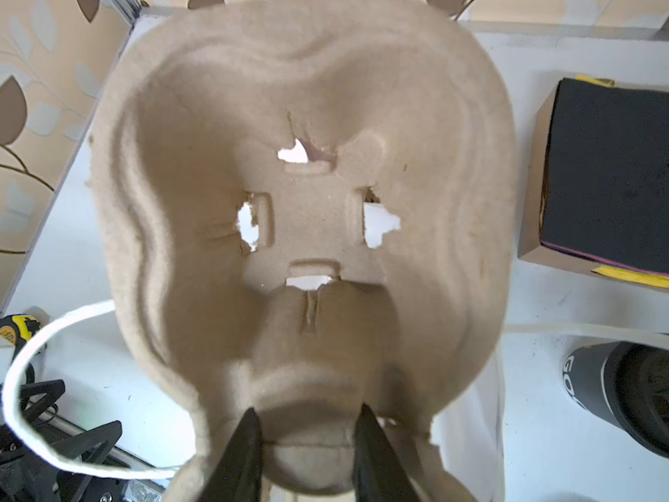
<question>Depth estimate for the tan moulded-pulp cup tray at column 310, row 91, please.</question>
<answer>About 80mm</answer>
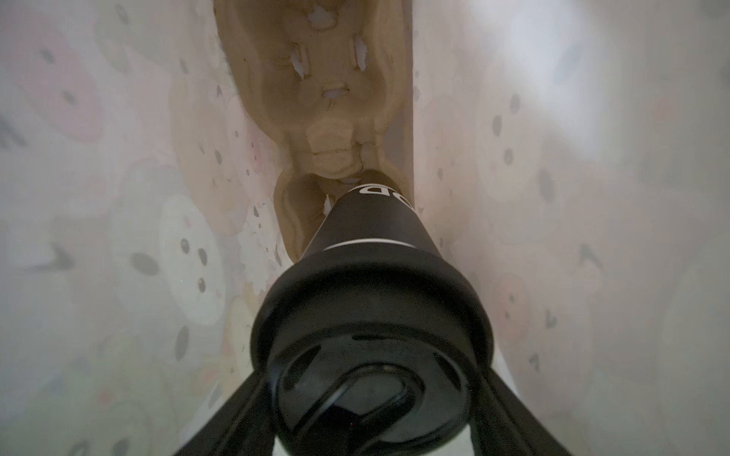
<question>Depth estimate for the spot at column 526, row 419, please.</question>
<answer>About 69mm</answer>
